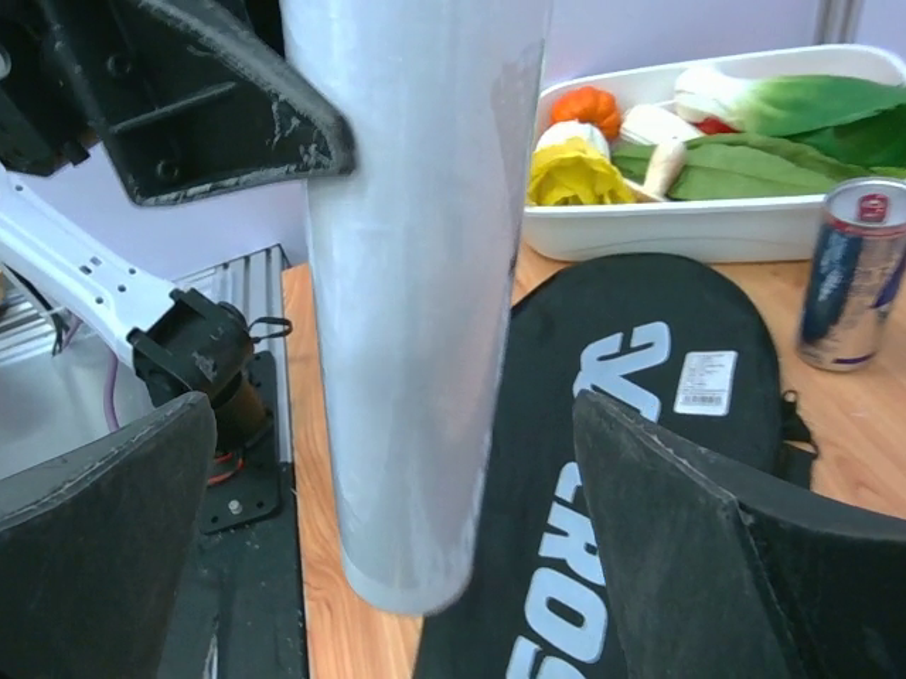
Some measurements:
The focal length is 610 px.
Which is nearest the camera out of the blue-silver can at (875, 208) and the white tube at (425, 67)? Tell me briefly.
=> That would be the white tube.
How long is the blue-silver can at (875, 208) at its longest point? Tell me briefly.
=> 0.137 m end to end.
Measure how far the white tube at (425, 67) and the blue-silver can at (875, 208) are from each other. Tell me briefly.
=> 0.376 m
